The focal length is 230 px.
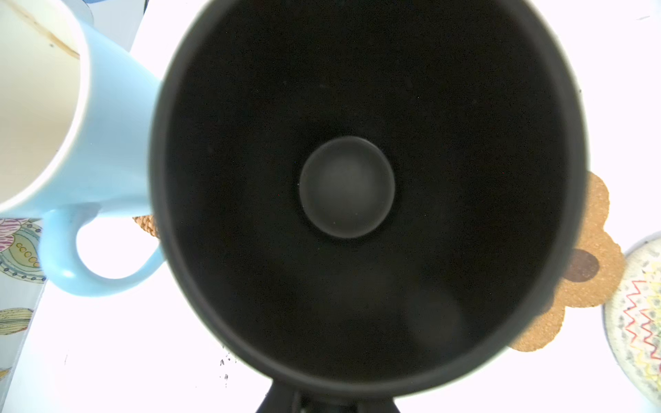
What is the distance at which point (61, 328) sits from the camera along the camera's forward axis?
0.627ft

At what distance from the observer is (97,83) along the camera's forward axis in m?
0.08

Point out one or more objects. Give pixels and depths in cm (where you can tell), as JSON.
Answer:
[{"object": "black mug", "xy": [347, 186]}, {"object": "paw coaster", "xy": [587, 271], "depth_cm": 14.8}]

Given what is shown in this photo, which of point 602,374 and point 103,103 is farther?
point 602,374

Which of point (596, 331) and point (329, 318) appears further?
point (596, 331)

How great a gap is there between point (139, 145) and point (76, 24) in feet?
0.13

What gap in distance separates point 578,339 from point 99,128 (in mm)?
275

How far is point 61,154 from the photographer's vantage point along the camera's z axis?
0.08 m

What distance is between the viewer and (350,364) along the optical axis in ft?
0.19

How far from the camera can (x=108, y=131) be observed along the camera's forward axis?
87 millimetres

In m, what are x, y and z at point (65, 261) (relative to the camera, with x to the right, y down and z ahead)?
(-0.096, 0.021, 0.085)

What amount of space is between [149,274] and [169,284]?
8.5 cm

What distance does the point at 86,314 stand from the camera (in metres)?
0.19

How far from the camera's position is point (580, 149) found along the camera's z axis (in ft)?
0.15

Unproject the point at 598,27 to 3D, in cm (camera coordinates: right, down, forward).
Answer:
(19.7, -11.8, 16.8)

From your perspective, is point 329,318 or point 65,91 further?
point 65,91

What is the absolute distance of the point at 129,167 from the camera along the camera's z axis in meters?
0.10

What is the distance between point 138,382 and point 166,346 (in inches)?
1.34
